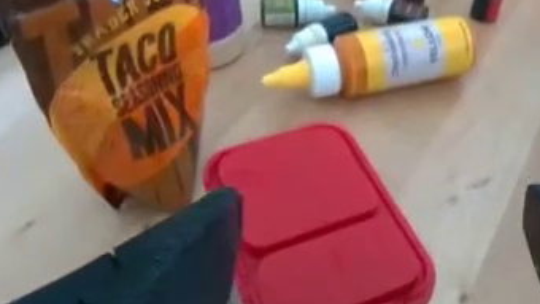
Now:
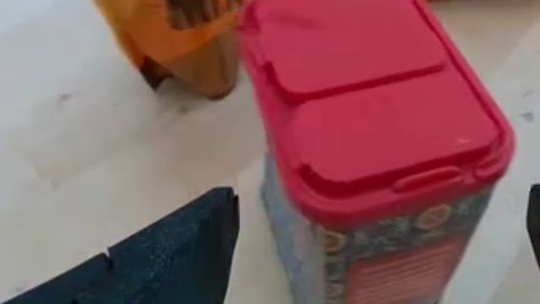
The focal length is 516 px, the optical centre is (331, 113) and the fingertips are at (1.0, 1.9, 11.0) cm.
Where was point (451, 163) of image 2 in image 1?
[387, 299]
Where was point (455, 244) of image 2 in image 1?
out of view
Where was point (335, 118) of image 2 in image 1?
[292, 268]
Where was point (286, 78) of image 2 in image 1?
[253, 232]
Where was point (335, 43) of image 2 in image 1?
[290, 195]
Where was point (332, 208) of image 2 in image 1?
out of view
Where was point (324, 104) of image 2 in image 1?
[282, 255]
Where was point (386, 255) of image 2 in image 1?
out of view
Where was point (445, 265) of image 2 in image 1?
out of view
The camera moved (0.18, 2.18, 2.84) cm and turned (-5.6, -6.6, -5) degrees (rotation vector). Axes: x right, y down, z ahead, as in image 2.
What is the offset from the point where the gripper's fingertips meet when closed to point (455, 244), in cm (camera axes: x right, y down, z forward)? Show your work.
Same point in image 1: out of view, so can't triangulate
Depth ≈ 11.3 cm
Right of the camera = (x - centre x) · depth / focal length = (455 - 331) · 11.3 / 516 = 2.7 cm
Down from the camera = (y - centre y) · depth / focal length = (244 - 113) · 11.3 / 516 = 2.9 cm
From the fingertips = (right, down, depth) - fingertips = (2.7, 2.9, 11.3) - (1.0, 1.9, 11.0) = (1.7, 1.0, 0.3) cm
If I closed now, would that point be between the fingertips? maybe
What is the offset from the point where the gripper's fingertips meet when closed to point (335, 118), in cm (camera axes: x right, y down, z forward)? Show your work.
Same point in image 1: (292, 268)
Lens distortion: small
Corrected for the turn = (292, 268) rotated by (5.6, 6.6, 5) degrees = (341, 213)
Shift in y = 213 - 118 = 95 px
Pixels from centre = 213 - 113 = 100 px
Depth = (focal length · move down - pixels from centre · move ahead) / shift = (516 · 2.18 - 100 · 2.84) / 95 = (1124.88 - 284) / 95 = 840.88 / 95 = 8.9 cm
Right of the camera = (x - centre x) · depth / focal length = (335 - 331) · 8.9 / 516 = 0.1 cm
Down from the camera = (y - centre y) · depth / focal length = (118 - 113) · 8.9 / 516 = 0.1 cm
From the fingertips = (right, down, depth) - fingertips = (0.1, 0.1, 8.9) - (1.0, 1.9, 11.0) = (-0.9, -1.8, -2.1) cm
If I closed now, would that point be between the fingertips? no
